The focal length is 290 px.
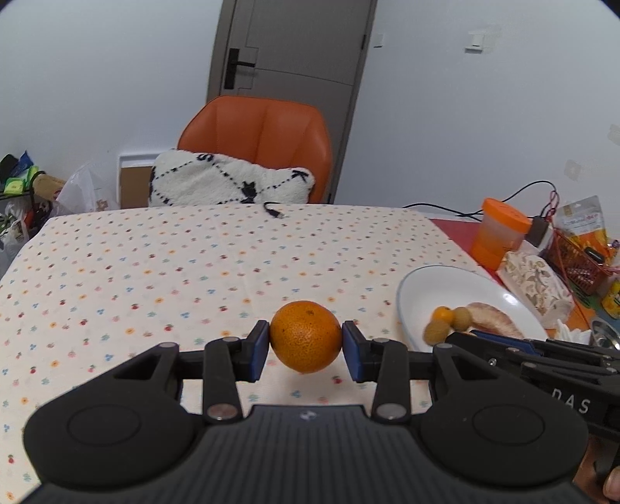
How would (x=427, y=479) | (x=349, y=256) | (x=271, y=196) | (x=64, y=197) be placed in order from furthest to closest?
(x=64, y=197)
(x=271, y=196)
(x=349, y=256)
(x=427, y=479)

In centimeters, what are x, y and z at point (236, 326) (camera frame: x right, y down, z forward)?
(-6.5, 6.0, 24.9)

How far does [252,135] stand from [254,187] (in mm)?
199

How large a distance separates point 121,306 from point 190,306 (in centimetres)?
7.1

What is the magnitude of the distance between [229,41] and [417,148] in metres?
1.10

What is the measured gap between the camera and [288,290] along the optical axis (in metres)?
0.30

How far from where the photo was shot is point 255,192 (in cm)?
77.6

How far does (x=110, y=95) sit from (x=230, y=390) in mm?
1683

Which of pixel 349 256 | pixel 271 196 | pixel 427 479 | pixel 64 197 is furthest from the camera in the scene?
pixel 64 197

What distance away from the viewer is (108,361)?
182mm

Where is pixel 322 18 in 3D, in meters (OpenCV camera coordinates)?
(0.084, -1.363, 1.212)

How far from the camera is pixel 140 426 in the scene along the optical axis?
0.05m

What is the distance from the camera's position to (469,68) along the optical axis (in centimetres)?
82.0

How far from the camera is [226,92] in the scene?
1.32m

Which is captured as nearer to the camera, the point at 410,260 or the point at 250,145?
the point at 410,260

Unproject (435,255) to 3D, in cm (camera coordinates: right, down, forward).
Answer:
(20.5, -0.5, 43.5)

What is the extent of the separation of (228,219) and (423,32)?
1341mm

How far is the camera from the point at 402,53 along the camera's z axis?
1140mm

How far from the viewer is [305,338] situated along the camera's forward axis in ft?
0.46

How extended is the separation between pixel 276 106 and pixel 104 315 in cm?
82.6

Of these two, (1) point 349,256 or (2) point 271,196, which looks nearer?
(1) point 349,256

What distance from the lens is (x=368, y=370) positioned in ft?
0.34
